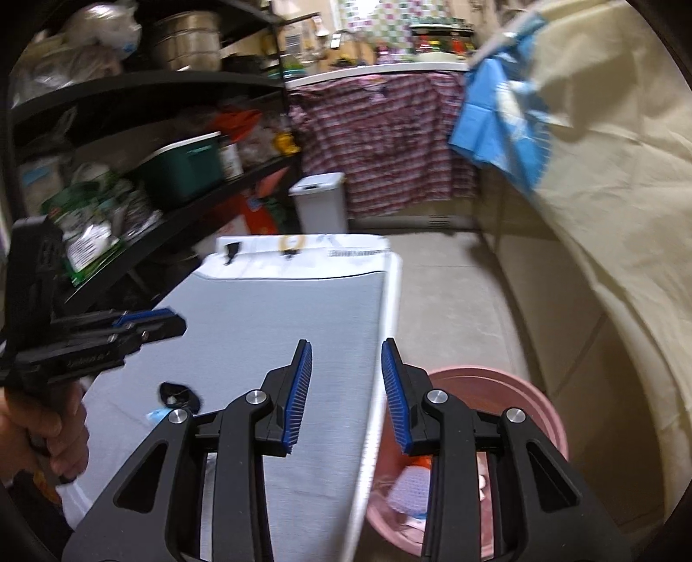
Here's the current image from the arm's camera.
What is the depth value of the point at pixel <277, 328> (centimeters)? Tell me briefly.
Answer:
The point at pixel <277, 328> sits about 38.1 cm away.
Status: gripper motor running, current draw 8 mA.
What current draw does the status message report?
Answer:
The reported current draw is 8 mA.
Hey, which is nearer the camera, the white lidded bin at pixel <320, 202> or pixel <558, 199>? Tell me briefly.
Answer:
Pixel <558, 199> is closer to the camera.
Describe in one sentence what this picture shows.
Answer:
A black gripper is held over a grey-topped surface in a cluttered room with loaded shelves on the left, a round tub on the floor and a cloth hanging at the back.
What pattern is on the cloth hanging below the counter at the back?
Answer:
Plaid checks
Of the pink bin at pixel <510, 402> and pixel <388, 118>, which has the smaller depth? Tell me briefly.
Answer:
The pink bin at pixel <510, 402>, it seems.
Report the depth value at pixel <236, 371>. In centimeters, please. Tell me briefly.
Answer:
Approximately 31.8 cm.
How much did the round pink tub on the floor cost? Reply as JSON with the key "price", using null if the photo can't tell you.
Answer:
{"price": null}
